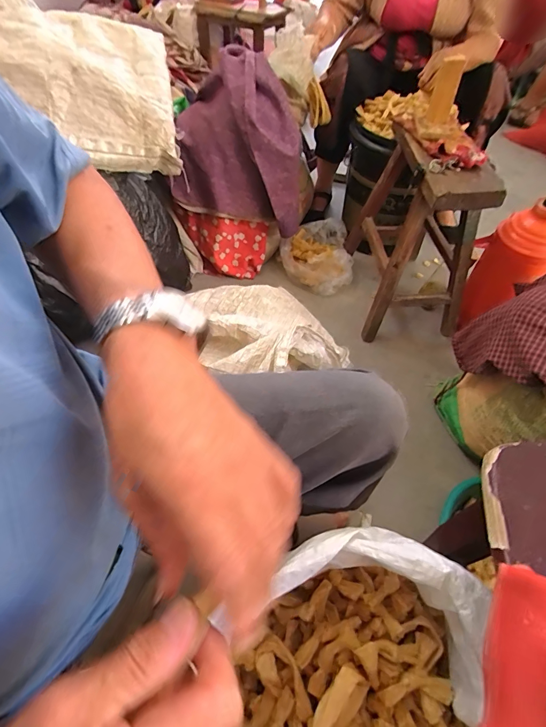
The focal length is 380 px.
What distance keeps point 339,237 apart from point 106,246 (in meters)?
1.130

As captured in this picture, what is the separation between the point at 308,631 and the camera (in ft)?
1.547

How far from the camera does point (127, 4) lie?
5.799ft

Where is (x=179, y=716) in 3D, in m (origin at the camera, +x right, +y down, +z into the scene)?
(-0.039, 0.146, 0.156)

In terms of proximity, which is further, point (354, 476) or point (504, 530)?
point (354, 476)

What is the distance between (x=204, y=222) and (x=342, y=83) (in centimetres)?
55.1

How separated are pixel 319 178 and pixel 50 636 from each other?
4.930 feet

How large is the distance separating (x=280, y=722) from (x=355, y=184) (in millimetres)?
1216

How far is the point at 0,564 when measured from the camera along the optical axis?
0.650 feet

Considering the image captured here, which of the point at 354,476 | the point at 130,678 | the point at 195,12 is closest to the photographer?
the point at 130,678

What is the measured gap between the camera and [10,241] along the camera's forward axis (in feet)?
0.730

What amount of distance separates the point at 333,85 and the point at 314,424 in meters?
1.128

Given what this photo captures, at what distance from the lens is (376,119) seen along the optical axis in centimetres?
107.8

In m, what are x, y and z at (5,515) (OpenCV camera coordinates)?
(-0.141, 0.080, 0.198)

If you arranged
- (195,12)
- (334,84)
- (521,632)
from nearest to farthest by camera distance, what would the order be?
(521,632) < (334,84) < (195,12)

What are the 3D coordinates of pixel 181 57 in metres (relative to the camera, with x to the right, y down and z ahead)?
(-0.393, -1.312, 1.613)

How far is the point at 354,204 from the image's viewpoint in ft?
3.871

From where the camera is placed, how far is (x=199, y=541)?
172 millimetres

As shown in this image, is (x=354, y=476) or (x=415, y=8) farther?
(x=415, y=8)

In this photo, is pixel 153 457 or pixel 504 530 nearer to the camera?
pixel 153 457

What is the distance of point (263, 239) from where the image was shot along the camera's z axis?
119.0 centimetres

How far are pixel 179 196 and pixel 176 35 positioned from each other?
111.2 centimetres

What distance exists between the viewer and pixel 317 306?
1.173 meters
